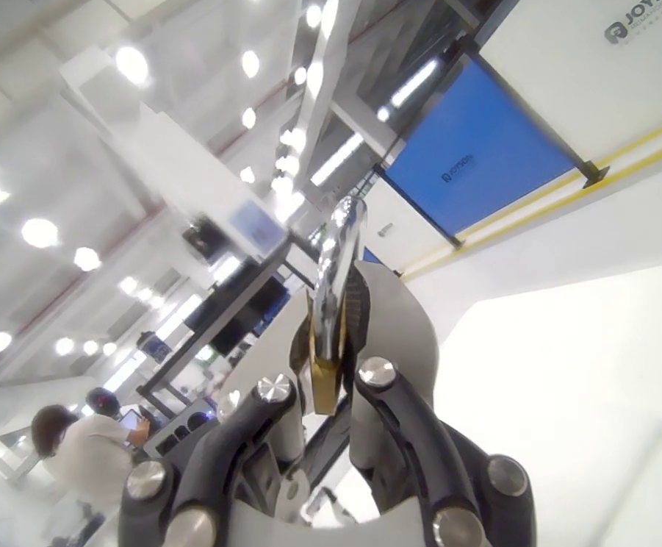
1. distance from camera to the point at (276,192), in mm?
5580
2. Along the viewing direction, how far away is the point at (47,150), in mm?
2564
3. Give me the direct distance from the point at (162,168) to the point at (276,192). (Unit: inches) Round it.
122
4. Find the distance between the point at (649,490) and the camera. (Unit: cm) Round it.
24
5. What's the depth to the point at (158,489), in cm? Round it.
7
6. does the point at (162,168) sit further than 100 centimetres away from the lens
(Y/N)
Y.
